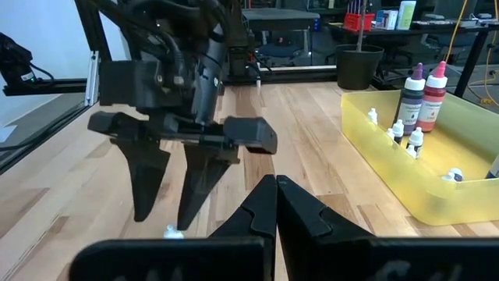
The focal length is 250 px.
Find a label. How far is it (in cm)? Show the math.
Location: (430, 106)
Edges: (426, 121), (432, 101)
Apparent size = √((432 − 426)² + (121 − 101)²) = 21 px
Physical size ≈ 3.4 cm
Depth = focal length × physical size ÷ apparent size = 250 × 3.4 ÷ 21 = 40.5 cm
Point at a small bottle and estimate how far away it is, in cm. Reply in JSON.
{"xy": [416, 136], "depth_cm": 36.6}
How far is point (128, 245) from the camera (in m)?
0.03
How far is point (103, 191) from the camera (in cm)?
34.1
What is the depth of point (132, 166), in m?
0.23
